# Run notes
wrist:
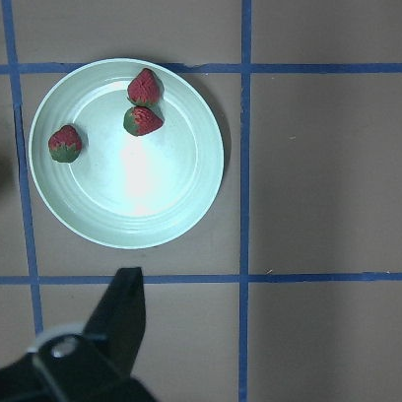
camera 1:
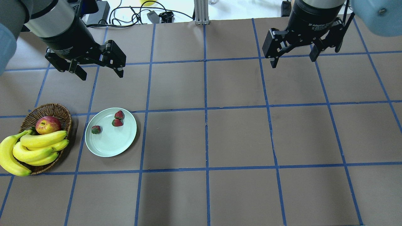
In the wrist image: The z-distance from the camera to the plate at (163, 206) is 0.50 m.
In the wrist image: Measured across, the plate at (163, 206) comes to 0.20 m.
